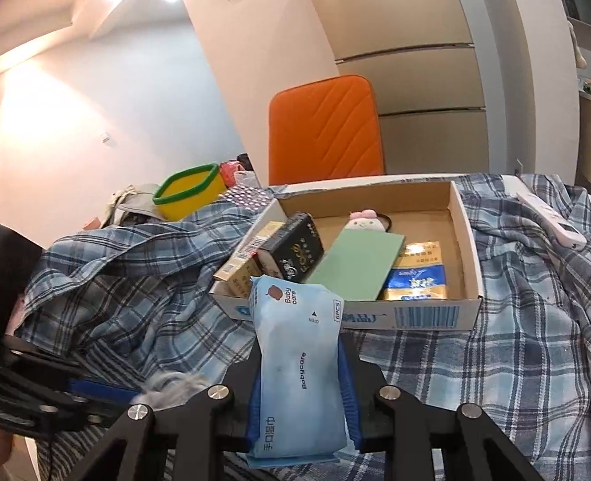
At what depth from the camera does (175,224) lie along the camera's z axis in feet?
1.288

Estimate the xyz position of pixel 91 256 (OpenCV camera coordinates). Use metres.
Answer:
(-0.241, 0.012, 0.255)

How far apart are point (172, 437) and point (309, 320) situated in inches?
2.76

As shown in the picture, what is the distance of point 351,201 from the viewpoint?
0.343 m

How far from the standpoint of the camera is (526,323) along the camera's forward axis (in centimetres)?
15.0

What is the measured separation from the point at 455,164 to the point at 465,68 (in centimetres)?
38.6

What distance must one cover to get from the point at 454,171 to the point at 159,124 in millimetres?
2741

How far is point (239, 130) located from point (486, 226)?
176.0cm

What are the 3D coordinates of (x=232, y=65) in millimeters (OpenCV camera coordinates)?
(-401, -1121, 1448)

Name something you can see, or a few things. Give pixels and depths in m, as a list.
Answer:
- blue wet-wipe pack (299, 361): 0.096 m
- plaid shirt (503, 370): 0.133 m
- green sheet (357, 264): 0.241 m

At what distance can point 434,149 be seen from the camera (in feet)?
2.948

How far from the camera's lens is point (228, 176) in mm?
2798

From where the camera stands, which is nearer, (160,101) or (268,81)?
(268,81)

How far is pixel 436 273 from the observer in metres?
0.205

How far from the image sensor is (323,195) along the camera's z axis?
13.89 inches

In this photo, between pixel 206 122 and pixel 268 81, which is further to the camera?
pixel 206 122

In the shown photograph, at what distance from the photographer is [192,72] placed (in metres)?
2.645

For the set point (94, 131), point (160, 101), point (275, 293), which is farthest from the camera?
point (160, 101)
